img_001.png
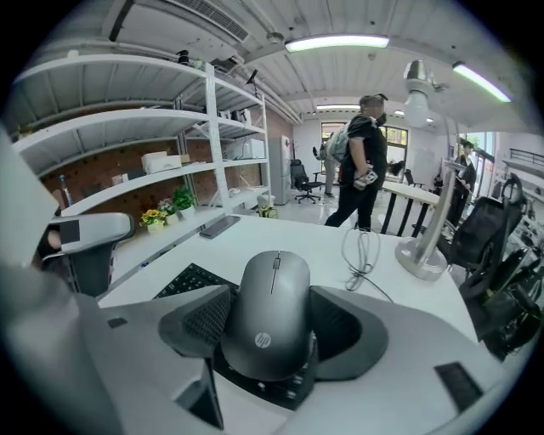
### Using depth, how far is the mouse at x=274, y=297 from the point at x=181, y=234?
102.8 centimeters

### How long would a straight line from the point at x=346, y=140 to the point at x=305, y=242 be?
125.9 centimeters

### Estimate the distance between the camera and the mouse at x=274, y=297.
8.3 centimeters

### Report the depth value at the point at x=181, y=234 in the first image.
85.8 centimeters

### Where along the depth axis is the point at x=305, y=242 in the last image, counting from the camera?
35.8 centimeters

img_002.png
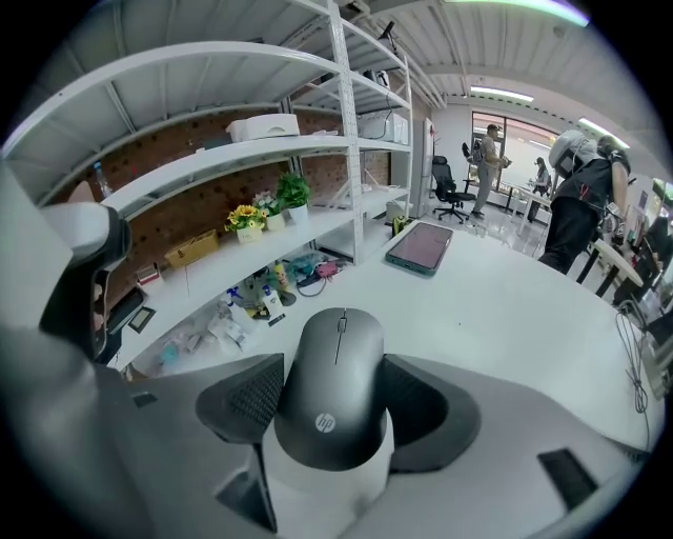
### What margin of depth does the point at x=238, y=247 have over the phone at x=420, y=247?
52.2 centimeters

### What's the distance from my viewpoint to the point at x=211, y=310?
103.3 centimeters

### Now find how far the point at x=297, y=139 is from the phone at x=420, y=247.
66.0 centimeters

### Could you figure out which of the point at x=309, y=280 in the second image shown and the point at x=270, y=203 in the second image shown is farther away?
the point at x=309, y=280 in the second image shown

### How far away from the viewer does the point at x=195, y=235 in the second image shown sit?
87.9 centimeters

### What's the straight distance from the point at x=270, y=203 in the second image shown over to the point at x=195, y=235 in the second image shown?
64.4 centimeters

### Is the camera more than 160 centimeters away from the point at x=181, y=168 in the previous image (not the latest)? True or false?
false

